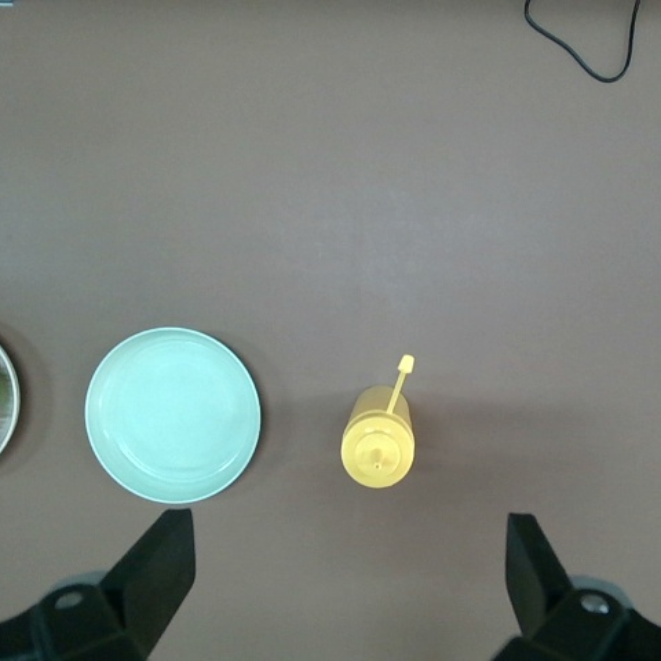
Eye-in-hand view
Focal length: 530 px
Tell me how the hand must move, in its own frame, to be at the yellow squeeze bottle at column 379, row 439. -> right by 0.4cm, down by 6.0cm, forward by 27.0cm
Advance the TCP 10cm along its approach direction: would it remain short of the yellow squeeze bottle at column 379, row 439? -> yes
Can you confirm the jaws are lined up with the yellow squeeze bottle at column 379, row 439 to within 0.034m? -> no
